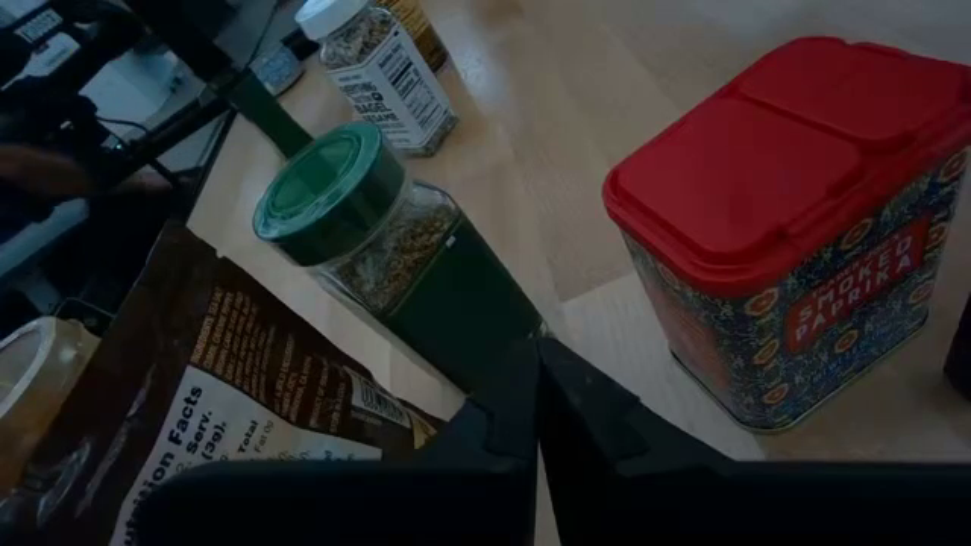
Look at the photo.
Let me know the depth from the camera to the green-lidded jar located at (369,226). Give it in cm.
12.9

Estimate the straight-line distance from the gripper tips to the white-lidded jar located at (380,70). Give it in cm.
23.9

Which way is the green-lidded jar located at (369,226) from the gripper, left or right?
left

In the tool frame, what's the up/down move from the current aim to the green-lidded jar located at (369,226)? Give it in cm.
up 2.2

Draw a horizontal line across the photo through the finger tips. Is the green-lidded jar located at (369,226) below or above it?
above

